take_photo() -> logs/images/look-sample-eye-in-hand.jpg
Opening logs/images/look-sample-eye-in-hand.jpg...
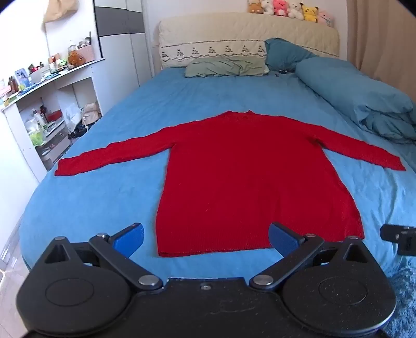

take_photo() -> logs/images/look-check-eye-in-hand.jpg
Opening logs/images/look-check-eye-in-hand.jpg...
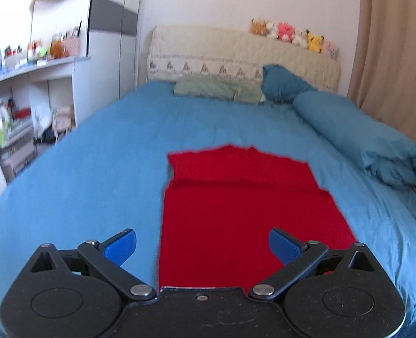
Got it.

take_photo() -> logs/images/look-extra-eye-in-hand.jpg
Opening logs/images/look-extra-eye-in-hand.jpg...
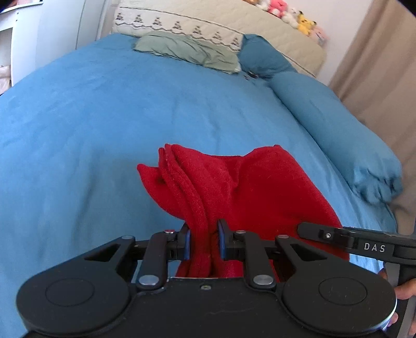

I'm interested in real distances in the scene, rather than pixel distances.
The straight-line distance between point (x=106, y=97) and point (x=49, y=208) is 350 millimetres.
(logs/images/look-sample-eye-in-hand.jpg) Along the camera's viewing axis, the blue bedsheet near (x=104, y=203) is 405 millimetres out.
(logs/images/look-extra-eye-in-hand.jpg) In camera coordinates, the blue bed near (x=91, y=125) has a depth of 347 millimetres.
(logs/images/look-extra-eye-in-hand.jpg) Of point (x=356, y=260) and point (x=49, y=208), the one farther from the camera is point (x=356, y=260).
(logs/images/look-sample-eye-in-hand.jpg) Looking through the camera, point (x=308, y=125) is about 630 millimetres away.
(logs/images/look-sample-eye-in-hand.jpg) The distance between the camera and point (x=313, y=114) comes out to 723 millimetres.
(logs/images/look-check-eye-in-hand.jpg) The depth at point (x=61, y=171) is 453 millimetres.
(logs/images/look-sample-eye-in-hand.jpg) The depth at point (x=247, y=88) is 1026 millimetres.
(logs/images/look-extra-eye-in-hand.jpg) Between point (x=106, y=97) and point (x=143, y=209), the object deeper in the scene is point (x=106, y=97).
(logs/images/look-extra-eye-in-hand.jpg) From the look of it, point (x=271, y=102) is 903 millimetres from the camera.
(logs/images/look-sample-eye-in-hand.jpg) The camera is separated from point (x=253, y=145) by 543 millimetres.
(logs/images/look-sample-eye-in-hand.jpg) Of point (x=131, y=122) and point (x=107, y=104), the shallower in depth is point (x=131, y=122).
